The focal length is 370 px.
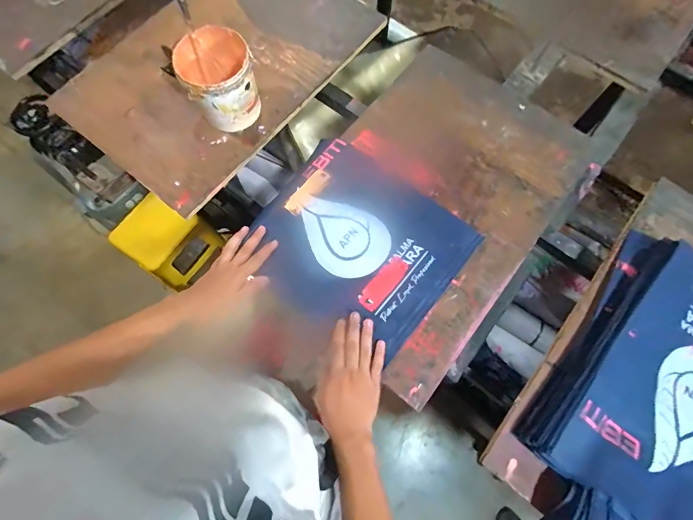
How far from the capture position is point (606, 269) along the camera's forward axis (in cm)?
61.3

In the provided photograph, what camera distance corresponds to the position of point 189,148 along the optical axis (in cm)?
70.0

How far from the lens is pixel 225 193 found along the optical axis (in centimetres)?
148.1

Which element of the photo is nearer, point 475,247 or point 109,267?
point 475,247

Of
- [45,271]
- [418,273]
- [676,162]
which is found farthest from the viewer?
[45,271]

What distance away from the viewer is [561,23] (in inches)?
36.20

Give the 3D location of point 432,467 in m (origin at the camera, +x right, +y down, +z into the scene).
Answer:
(0.291, 0.706, 1.243)

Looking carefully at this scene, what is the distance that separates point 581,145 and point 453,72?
0.957ft

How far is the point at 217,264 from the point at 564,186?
627mm

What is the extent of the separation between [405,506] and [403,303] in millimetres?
1022

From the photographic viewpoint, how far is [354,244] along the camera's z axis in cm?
62.9

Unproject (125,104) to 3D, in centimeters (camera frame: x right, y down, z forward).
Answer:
(-43.8, -30.9, 72.5)

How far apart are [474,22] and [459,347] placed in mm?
2089

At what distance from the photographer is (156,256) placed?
129.0cm

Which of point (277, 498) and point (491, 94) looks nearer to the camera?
point (277, 498)

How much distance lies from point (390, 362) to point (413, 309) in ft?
0.304

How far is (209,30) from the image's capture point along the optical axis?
622 millimetres

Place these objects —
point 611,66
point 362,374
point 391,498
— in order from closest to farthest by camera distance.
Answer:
point 362,374, point 611,66, point 391,498

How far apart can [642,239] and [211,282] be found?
74.1cm

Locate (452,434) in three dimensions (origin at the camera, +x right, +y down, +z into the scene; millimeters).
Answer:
(358, 591, 1237)

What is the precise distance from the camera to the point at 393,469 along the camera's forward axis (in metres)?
1.283

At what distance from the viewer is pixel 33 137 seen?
142.9cm
